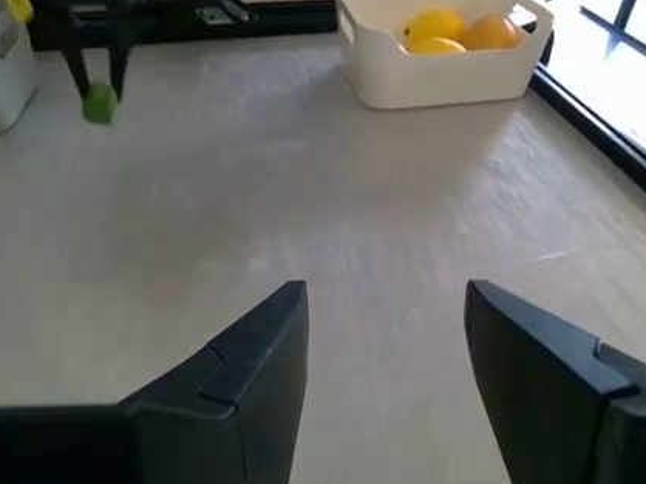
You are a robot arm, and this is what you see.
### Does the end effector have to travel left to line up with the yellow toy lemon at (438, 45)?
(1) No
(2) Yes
1

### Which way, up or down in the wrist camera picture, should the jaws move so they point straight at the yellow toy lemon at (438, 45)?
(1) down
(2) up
2

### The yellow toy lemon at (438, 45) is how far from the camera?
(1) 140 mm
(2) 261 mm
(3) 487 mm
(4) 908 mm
3

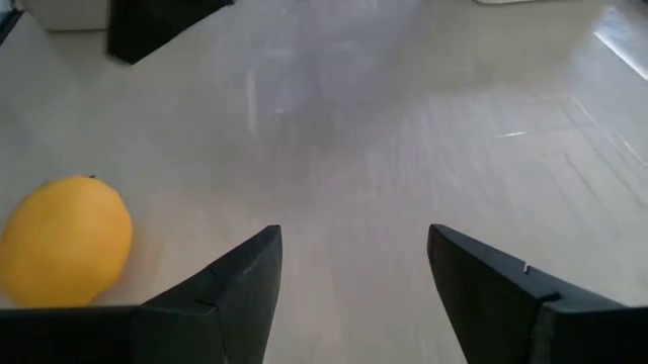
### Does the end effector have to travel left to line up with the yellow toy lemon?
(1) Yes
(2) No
1

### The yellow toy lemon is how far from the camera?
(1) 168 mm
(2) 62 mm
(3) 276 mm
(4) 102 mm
1

